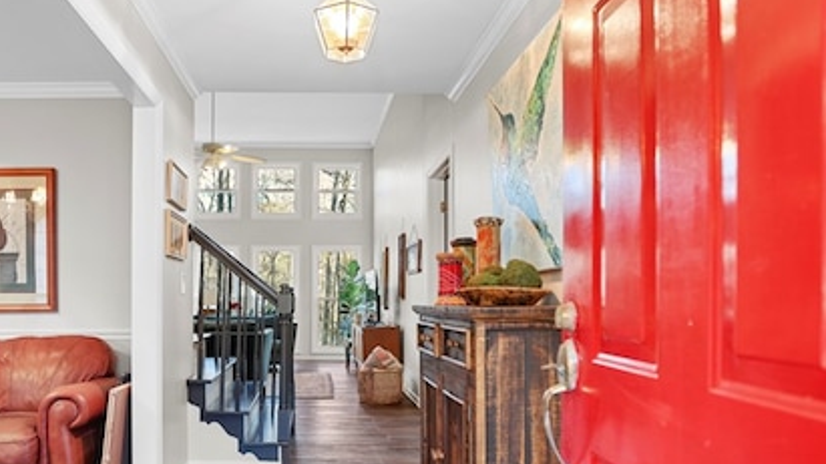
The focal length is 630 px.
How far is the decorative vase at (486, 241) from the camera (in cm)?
286.5
